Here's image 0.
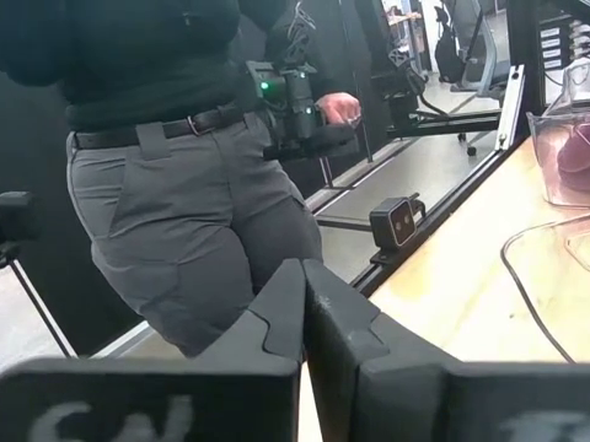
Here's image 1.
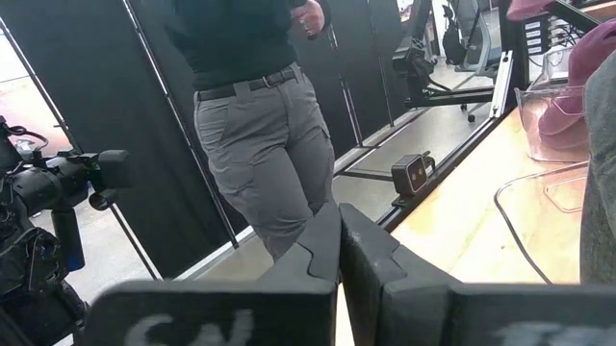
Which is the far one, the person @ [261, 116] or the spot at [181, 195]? spot at [181, 195]
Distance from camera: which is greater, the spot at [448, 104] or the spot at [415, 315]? spot at [448, 104]
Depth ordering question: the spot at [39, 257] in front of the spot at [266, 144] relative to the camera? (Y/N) Y
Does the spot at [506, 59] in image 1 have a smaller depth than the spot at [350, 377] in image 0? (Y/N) N
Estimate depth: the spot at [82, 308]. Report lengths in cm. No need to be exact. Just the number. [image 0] 201
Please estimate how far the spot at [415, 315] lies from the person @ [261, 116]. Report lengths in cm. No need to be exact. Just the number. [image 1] 71
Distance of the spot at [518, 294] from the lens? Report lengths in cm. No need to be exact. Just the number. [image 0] 37
